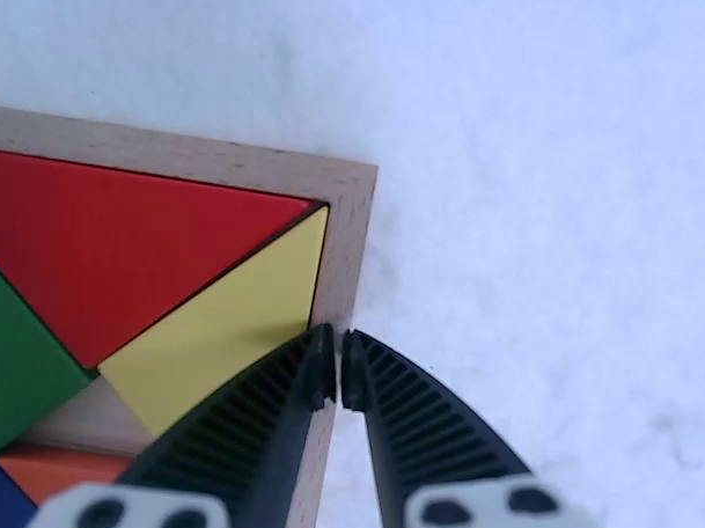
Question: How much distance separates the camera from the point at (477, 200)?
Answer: 0.129 meters

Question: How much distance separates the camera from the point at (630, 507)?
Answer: 0.144 meters

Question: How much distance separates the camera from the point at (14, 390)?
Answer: 0.128 meters

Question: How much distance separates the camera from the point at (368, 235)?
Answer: 0.131 meters

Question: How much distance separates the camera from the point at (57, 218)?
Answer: 0.121 meters

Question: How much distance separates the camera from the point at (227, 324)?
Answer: 0.125 meters

